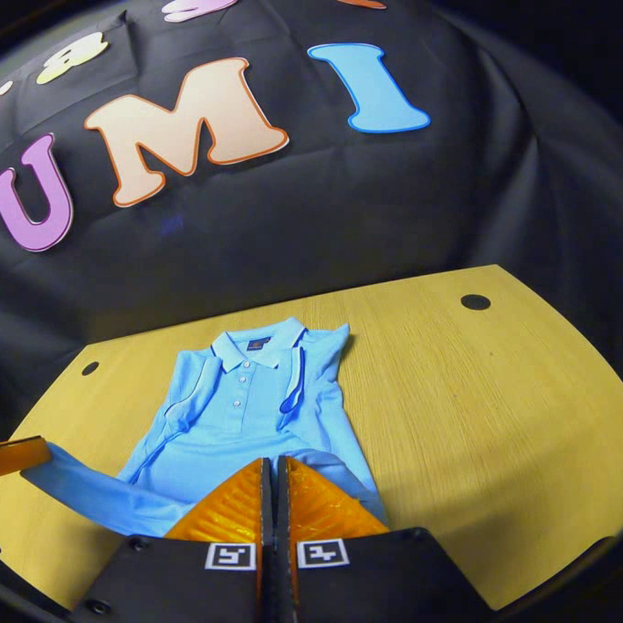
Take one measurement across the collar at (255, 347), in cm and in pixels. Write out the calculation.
Physical span ≈ 14.1 cm
Opposite edges: (218, 356), (299, 338)
Span in the image = √((299 − 218)² + (356 − 338)²) = 83 px
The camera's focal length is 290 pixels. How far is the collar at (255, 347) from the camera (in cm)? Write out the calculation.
Depth = focal length × physical span ÷ span in the image = 290 × 14.1 ÷ 83 = 49.3 cm
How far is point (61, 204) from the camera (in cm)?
43.0
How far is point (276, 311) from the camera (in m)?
0.594
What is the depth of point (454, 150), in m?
0.374
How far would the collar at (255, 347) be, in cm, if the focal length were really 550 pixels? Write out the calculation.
Depth = focal length × physical span ÷ span in the image = 550 × 14.1 ÷ 83 = 93.4 cm
